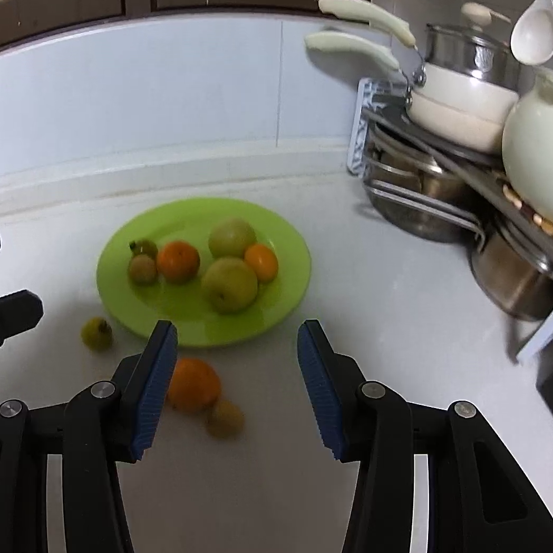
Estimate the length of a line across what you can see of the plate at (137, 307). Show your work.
Physical size ~ 21.4 cm
Opposite edges: (96, 272), (310, 272)
Apparent size = 310 - 96 = 214 px
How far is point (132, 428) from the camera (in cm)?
6.7
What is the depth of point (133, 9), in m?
0.365
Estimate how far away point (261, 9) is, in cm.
40.4
